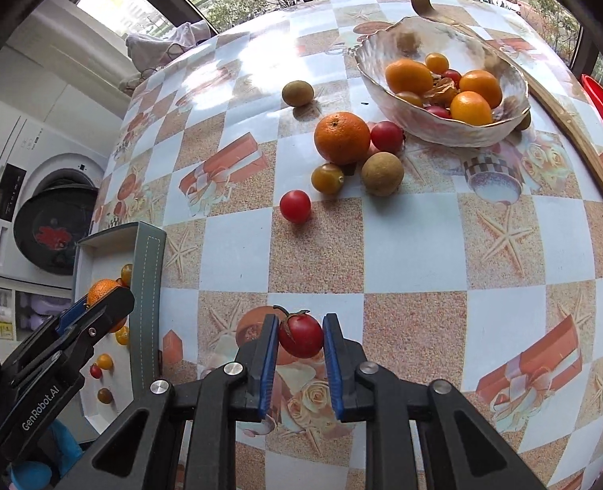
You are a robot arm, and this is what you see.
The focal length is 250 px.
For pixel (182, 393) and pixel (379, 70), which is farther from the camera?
Pixel (379, 70)
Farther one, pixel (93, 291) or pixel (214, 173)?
Pixel (214, 173)
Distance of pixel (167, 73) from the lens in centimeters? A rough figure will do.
Approximately 34cm
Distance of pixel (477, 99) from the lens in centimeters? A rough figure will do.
Approximately 11cm
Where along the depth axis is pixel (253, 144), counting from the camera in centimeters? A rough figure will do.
Approximately 21cm
